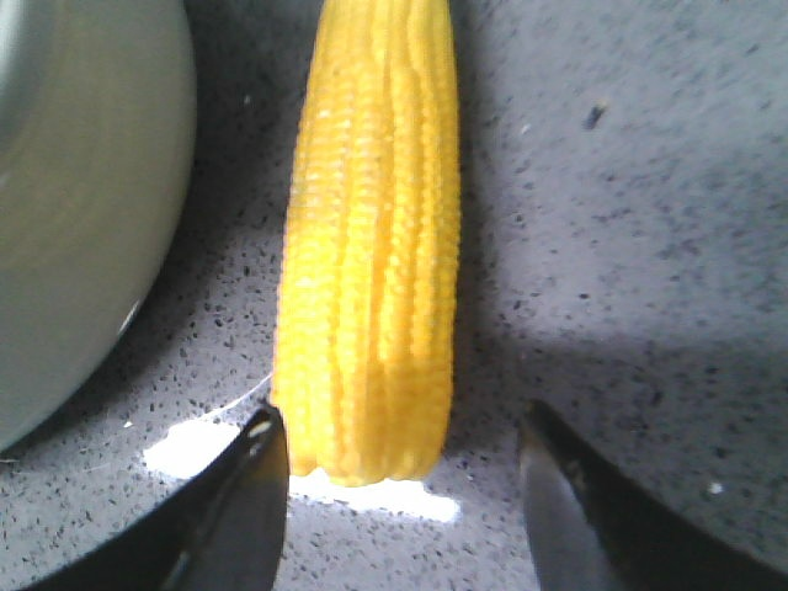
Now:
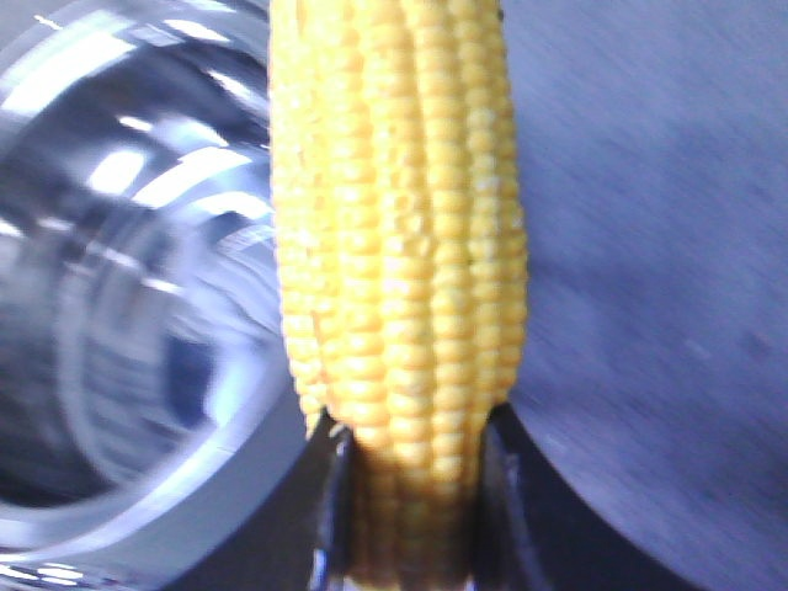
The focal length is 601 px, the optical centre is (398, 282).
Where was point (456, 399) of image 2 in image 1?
moved
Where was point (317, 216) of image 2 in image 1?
moved
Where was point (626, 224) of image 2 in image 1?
out of view
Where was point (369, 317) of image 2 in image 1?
moved
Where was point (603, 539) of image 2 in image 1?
on the gripper
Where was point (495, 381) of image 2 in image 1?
moved
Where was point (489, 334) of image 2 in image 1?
moved
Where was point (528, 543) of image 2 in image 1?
on the gripper
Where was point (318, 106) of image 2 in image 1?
moved
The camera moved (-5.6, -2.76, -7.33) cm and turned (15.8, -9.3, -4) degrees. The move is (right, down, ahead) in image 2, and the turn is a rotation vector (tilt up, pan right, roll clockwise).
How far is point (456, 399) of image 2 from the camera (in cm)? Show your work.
Same point in image 1: it moved, so can't triangulate
Estimated depth ≈ 9.0 cm
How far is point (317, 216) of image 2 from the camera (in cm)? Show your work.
Same point in image 1: it moved, so can't triangulate
Estimated depth ≈ 9.1 cm
